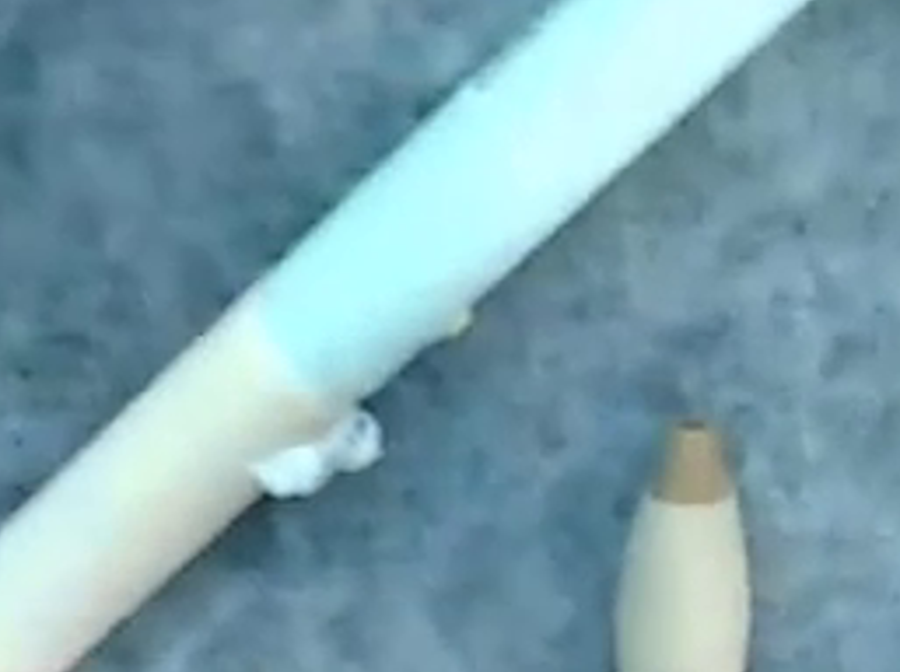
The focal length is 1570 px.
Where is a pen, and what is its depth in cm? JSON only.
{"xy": [425, 239], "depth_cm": 11.5}
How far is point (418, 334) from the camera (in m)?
0.119
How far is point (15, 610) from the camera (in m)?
0.127
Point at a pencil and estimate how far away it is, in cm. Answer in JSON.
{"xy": [691, 572], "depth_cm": 13.0}
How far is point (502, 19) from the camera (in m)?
0.117
